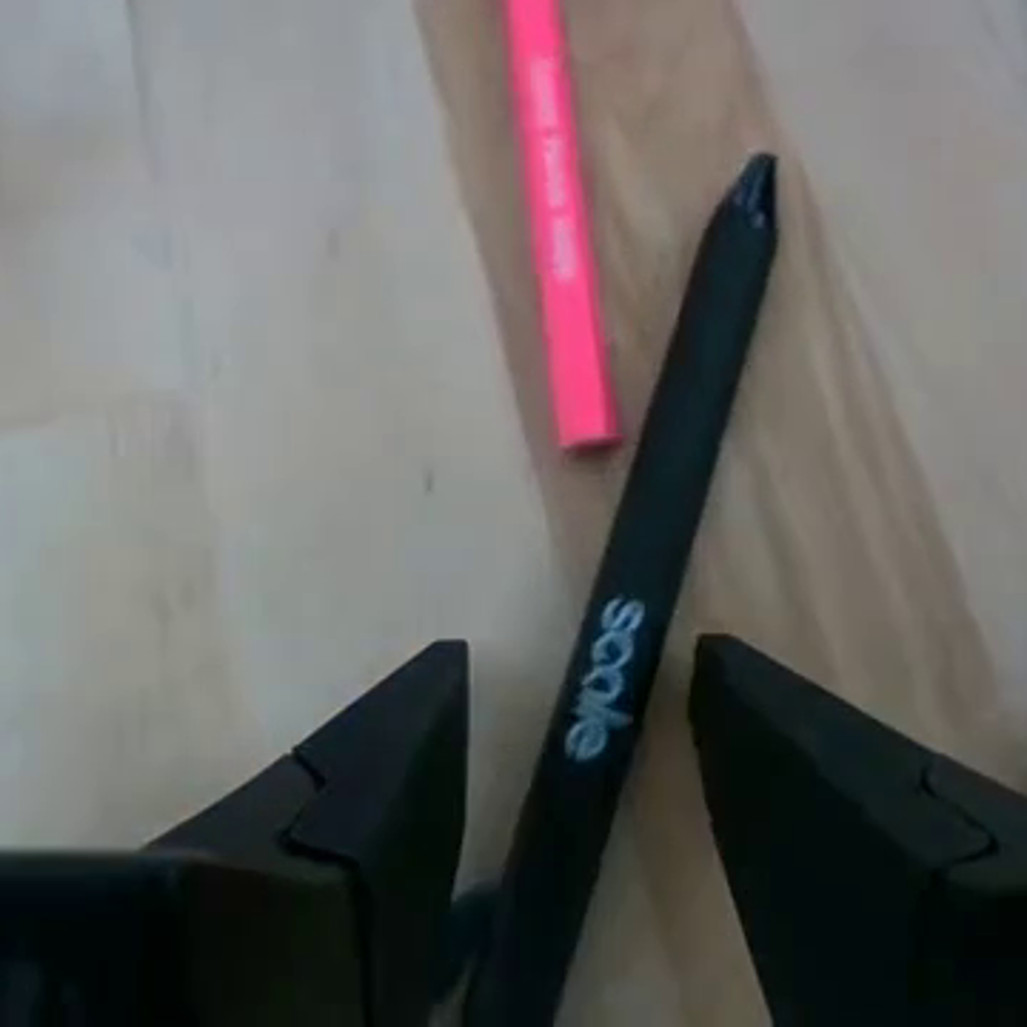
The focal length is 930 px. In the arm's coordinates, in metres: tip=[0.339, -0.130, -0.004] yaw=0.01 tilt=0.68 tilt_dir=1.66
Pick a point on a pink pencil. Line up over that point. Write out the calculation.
Pink pencil: at (563, 186)
Spot straight below the gripper: (589, 685)
Error right in the picture ≈ -0.001 m
Error up in the picture ≈ 0.067 m
Picture right, in the arm's axes = (cos(yaw), sin(yaw)) = (cos(0.01), sin(0.01)) = (1.000, 0.010)
Picture up, in the arm's axes = (-sin(yaw), cos(yaw)) = (-0.010, 1.000)
Move = error right × picture right + error up × picture up = -0.001 × (1.000, 0.010) + 0.067 × (-0.010, 1.000) = (-0.002, 0.067) m
Goal = tip + move = (0.339, -0.130) + (-0.002, 0.067) = (0.337, -0.063) m
Length of the move = √((-0.002)² + 0.067²) = 0.067 m
Lined up before moving (within 0.02 m)? 0.067 ≥ 0.02, so no
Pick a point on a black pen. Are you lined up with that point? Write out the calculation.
Black pen: at (583, 768)
Spot straight below the gripper: (589, 685)
Error right in the picture ≈ -0.001 m
Error up in the picture ≈ -0.010 m
Picture right, in the arm's axes = (cos(yaw), sin(yaw)) = (cos(0.01), sin(0.01)) = (1.000, 0.010)
Picture up, in the arm's axes = (-sin(yaw), cos(yaw)) = (-0.010, 1.000)
Move = error right × picture right + error up × picture up = -0.001 × (1.000, 0.010) + (-0.010) × (-0.010, 1.000) = (-0.001, -0.010) m
Goal = tip + move = (0.339, -0.130) + (-0.001, -0.010) = (0.338, -0.140) m
Length of the move = √((-0.001)² + (-0.010)²) = 0.010 m
Lined up (within 0.02 m)? 0.010 < 0.02, so yes
